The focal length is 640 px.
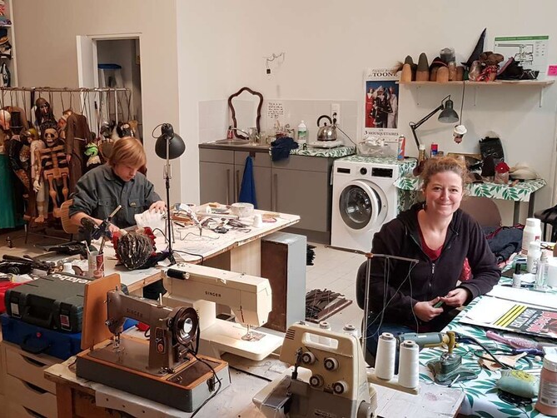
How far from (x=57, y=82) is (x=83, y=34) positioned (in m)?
0.64

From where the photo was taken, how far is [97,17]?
624cm

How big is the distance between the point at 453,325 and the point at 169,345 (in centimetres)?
109

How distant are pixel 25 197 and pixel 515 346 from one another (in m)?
4.91

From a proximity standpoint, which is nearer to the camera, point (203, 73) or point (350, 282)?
point (350, 282)

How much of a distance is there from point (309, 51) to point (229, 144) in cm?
123

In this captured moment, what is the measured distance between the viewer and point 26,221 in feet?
19.7

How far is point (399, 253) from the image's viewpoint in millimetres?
2857

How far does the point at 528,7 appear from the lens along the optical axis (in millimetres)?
5424

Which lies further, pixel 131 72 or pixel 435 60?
pixel 131 72

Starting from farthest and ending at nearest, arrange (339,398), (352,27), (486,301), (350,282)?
(352,27) → (350,282) → (486,301) → (339,398)

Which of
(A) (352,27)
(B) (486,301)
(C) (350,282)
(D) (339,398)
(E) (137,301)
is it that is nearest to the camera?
(D) (339,398)

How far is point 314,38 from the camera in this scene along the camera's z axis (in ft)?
21.2

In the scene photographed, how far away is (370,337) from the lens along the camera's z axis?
110 inches

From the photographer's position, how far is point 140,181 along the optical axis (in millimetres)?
4133

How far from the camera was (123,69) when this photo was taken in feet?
22.6

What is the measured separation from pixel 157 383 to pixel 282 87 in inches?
204

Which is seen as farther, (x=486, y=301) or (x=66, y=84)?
(x=66, y=84)

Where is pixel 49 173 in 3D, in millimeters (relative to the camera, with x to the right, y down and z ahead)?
(-2069, -321, 5674)

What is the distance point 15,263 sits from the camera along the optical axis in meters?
3.02

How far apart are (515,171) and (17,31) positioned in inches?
208

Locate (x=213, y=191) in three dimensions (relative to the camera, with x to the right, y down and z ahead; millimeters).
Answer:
(-671, -176, 6597)

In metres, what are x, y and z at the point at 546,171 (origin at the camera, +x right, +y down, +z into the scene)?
(2.24, -0.32, 5.58)
